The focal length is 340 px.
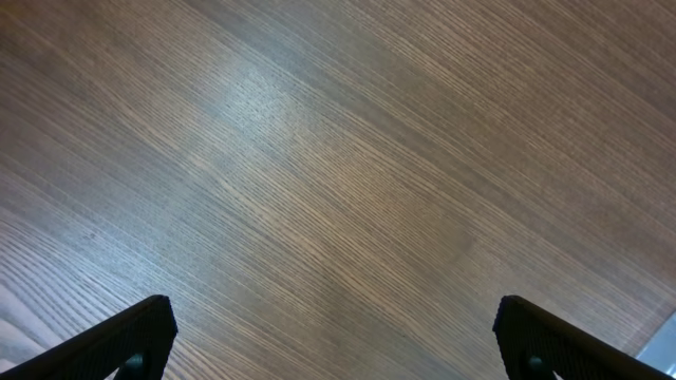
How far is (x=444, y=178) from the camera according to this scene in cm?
28.5

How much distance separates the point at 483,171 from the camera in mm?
285

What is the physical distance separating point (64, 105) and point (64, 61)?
0.112 ft

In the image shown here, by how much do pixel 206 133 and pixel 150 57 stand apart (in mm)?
75

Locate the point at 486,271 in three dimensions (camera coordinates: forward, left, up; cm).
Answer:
(29.1, -12.6, -6.9)

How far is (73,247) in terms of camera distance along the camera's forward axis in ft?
0.93

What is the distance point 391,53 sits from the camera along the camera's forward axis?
10.87 inches

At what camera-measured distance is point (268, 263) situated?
28.7 centimetres

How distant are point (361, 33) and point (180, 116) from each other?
0.529ft

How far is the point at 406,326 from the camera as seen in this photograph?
0.29 meters

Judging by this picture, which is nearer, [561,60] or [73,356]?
[73,356]

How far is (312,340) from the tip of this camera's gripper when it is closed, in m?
0.22

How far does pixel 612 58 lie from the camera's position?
280mm

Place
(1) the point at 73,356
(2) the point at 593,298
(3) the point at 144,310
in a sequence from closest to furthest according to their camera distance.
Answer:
(1) the point at 73,356
(3) the point at 144,310
(2) the point at 593,298

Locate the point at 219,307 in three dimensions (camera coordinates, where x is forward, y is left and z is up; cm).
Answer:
(28.9, 10.1, -9.9)

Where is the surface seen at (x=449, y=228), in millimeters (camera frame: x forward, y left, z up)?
(288, -93, -31)

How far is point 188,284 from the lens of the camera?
0.941 feet

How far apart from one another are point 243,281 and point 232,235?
0.04 m

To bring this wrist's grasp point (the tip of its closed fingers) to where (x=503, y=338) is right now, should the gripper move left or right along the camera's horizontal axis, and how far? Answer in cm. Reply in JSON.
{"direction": "right", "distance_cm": 4.6}

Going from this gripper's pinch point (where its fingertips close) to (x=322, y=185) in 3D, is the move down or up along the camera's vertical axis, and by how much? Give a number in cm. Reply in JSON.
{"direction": "up", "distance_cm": 3.8}

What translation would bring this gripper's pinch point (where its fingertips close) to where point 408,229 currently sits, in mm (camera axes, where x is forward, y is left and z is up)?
(192, -59, 1)

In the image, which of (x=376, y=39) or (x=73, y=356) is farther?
(x=376, y=39)

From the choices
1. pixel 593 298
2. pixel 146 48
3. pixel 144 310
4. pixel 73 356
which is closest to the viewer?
pixel 73 356

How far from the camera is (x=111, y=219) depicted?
0.28m

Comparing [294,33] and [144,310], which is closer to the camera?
[144,310]

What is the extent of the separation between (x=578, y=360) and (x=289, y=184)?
0.778 feet

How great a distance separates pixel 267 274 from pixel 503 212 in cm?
20.5
